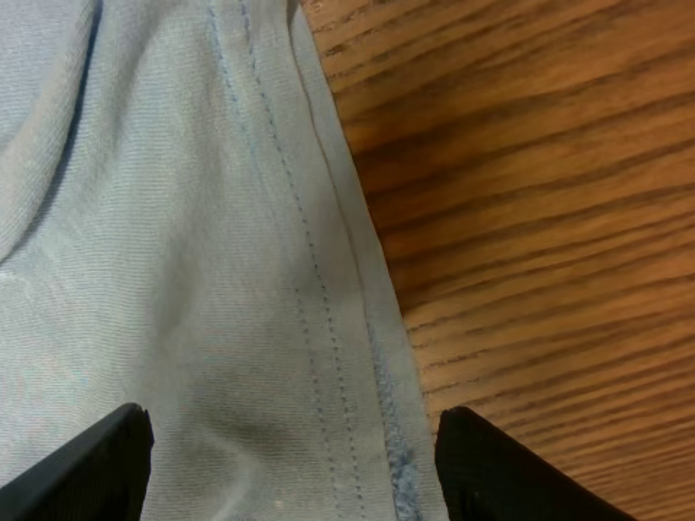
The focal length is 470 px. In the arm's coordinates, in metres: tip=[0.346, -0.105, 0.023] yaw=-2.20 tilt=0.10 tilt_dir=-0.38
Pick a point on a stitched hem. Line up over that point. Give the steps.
Stitched hem: at (329, 320)
Spot straight below the gripper: (295, 352)
Offset right in the image ≈ 0.008 m
Offset up in the image ≈ 0.009 m
Image right, in the arm's axes = (cos(yaw), sin(yaw)) = (cos(-2.20), sin(-2.20)) = (-0.589, -0.808)
Image up, in the arm's axes = (-sin(yaw), cos(yaw)) = (0.808, -0.589)
Move = offset right × image right + offset up × image up = 0.008 × (-0.589, -0.808) + 0.009 × (0.808, -0.589) = (0.003, -0.012) m
Goal = tip + move = (0.346, -0.105) + (0.003, -0.012) = (0.349, -0.117) m
Distance to move = √(0.003² + (-0.012)²) = 0.012 m
Lined up to begin with (within 0.02 m)? 0.012 < 0.02, so yes
